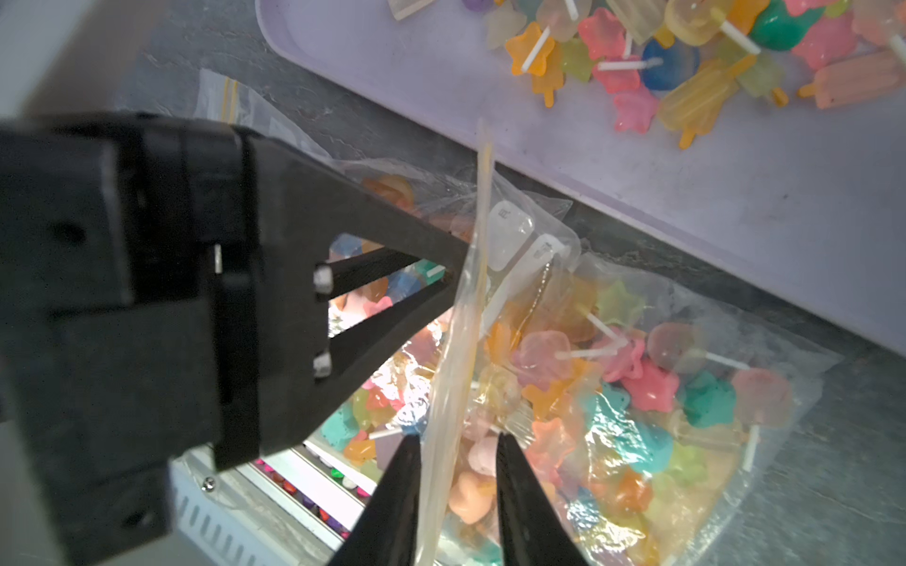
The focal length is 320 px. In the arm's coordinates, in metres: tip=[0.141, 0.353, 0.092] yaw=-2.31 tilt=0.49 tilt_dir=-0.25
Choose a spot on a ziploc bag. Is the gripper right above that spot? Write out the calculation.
Ziploc bag: pixel (637, 402)
Spot straight below the gripper: (484, 388)
Error right in the picture ≈ 0.067 m
Error up in the picture ≈ -0.002 m
Picture right, in the arm's axes = (cos(yaw), sin(yaw)) = (cos(-2.31), sin(-2.31)) = (-0.674, -0.739)
Picture up, in the arm's axes = (-sin(yaw), cos(yaw)) = (0.739, -0.674)
Move = error right × picture right + error up × picture up = 0.067 × (-0.674, -0.739) + (-0.002) × (0.739, -0.674) = (-0.047, -0.048) m
New position = tip + move = (0.141, 0.353) + (-0.047, -0.048) = (0.094, 0.305) m
Length of the move = √((-0.047)² + (-0.048)²) = 0.067 m
Lined up (within 0.02 m)? 0.067 ≥ 0.02, so no
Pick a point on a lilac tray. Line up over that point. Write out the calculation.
Lilac tray: pixel (781, 199)
Spot straight below the gripper: (484, 388)
Error right in the picture ≈ 0.125 m
Error up in the picture ≈ 0.081 m
Picture right, in the arm's axes = (cos(yaw), sin(yaw)) = (cos(-2.31), sin(-2.31)) = (-0.674, -0.739)
Picture up, in the arm's axes = (-sin(yaw), cos(yaw)) = (0.739, -0.674)
Move = error right × picture right + error up × picture up = 0.125 × (-0.674, -0.739) + 0.081 × (0.739, -0.674) = (-0.024, -0.147) m
New position = tip + move = (0.141, 0.353) + (-0.024, -0.147) = (0.117, 0.206) m
Length of the move = √((-0.024)² + (-0.147)²) = 0.149 m
Lined up to begin with (within 0.02 m)? 0.149 ≥ 0.02, so no
